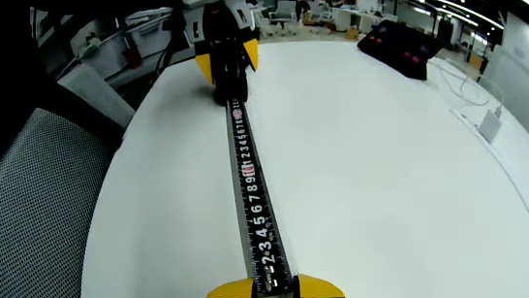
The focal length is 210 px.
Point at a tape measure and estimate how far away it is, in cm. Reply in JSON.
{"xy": [271, 276], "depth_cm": 11.8}
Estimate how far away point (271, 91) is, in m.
0.30
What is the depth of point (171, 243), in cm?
14.8
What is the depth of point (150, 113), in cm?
30.5
